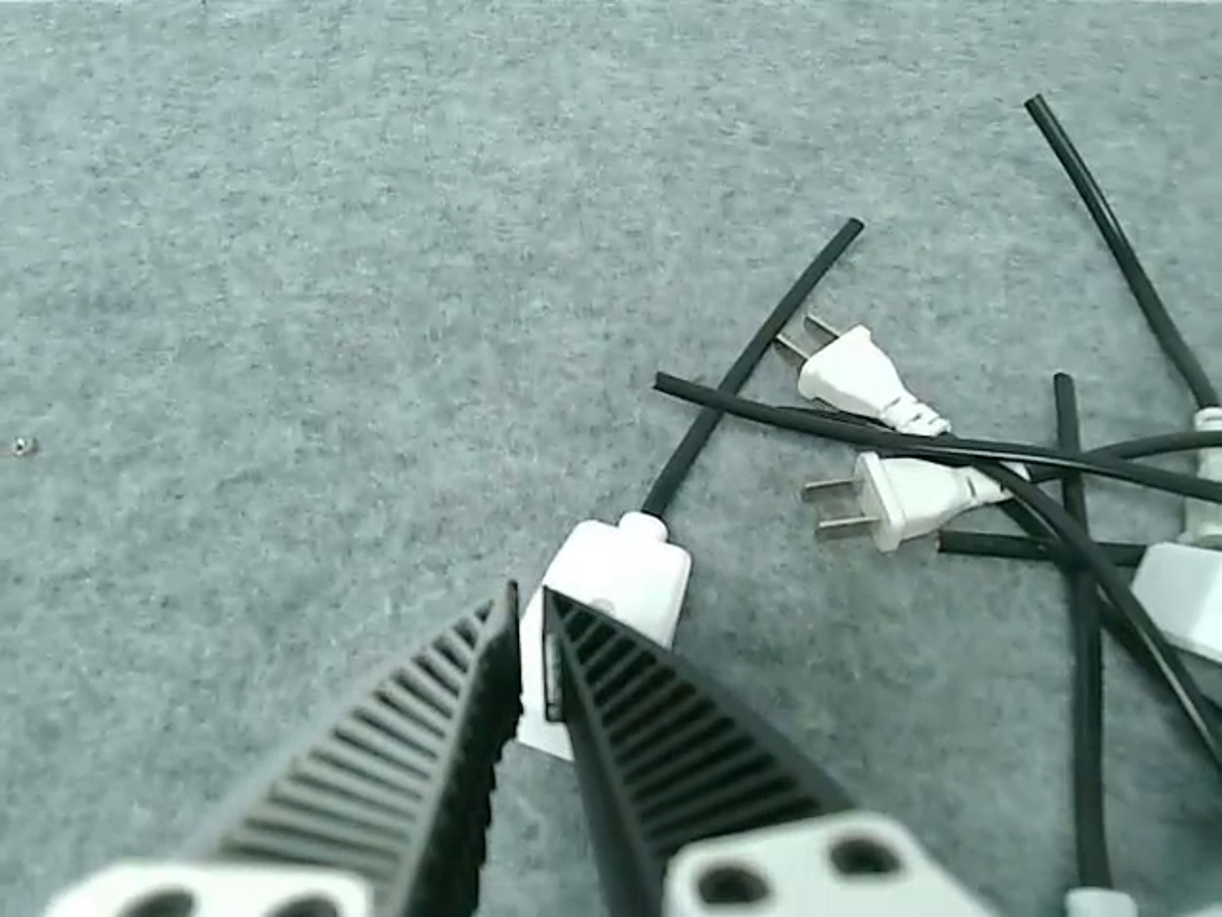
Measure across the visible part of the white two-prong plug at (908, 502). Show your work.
Actual size: about 2.0 cm
Edge pixels: (888, 458), (922, 533)
Size in pixels = sqrt((922 - 888)^2 + (533 - 458)^2) = 82 px
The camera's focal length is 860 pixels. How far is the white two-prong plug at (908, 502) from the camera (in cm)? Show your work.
Distance = focal length * actual size / size in pixels = 860 * 2.0 / 82 = 21.0 cm
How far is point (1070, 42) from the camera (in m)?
0.346
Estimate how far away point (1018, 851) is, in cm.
17.1
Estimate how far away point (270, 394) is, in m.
0.240
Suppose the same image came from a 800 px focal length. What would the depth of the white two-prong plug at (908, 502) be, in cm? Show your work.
Distance = focal length * actual size / size in pixels = 800 * 2.0 / 82 = 19.5 cm
